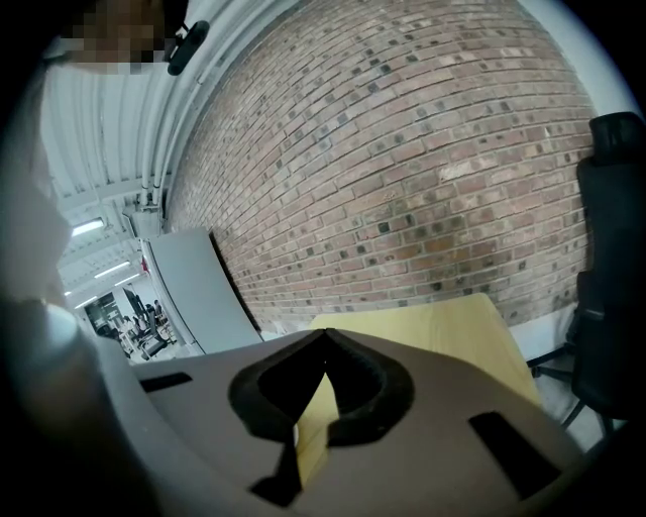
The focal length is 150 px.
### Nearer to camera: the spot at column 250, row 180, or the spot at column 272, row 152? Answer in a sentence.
Comparing the spot at column 250, row 180 and the spot at column 272, row 152, the smaller distance from the camera belongs to the spot at column 272, row 152.

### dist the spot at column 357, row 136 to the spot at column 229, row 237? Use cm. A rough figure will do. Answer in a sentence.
The spot at column 357, row 136 and the spot at column 229, row 237 sit about 112cm from each other.

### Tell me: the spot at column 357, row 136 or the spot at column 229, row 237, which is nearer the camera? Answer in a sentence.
Weighing the spot at column 357, row 136 against the spot at column 229, row 237 for camera distance, the nearer is the spot at column 357, row 136.

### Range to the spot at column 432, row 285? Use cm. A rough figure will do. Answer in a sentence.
The spot at column 432, row 285 sits 54cm from the camera.

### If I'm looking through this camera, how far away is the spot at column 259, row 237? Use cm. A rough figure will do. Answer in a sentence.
The camera sees the spot at column 259, row 237 at a depth of 92cm.

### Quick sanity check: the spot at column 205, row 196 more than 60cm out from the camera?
yes

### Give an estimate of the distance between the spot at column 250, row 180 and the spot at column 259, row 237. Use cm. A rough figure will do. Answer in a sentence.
The spot at column 259, row 237 lies at a distance from the spot at column 250, row 180 of about 36cm.

